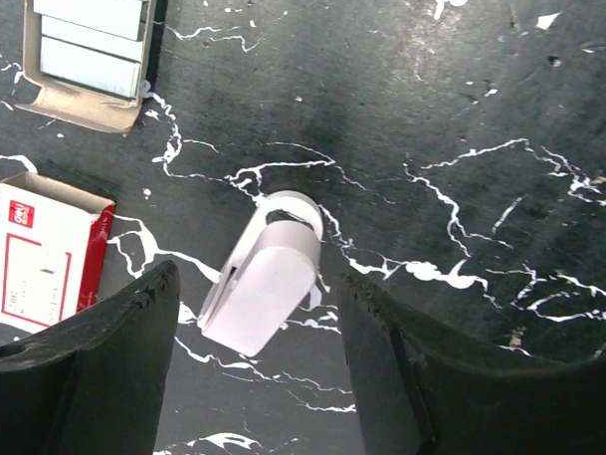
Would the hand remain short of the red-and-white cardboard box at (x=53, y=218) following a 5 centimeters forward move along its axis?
no
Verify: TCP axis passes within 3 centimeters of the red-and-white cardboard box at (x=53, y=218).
no
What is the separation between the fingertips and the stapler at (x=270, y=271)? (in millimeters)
11 millimeters
